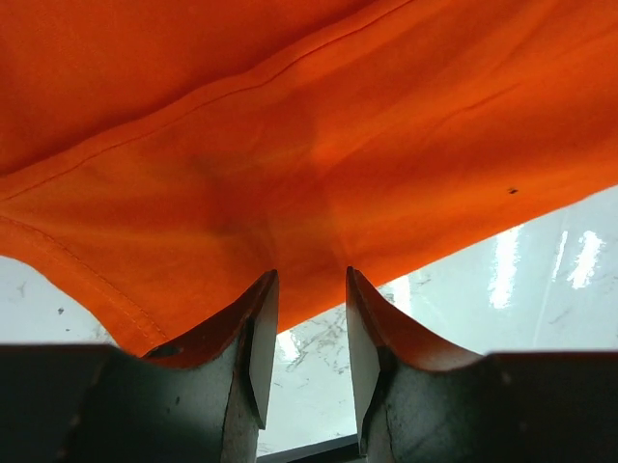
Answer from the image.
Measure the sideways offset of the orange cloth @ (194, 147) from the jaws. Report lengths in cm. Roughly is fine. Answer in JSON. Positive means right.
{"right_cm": -4}

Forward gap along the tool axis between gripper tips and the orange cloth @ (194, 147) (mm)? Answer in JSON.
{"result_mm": 20}

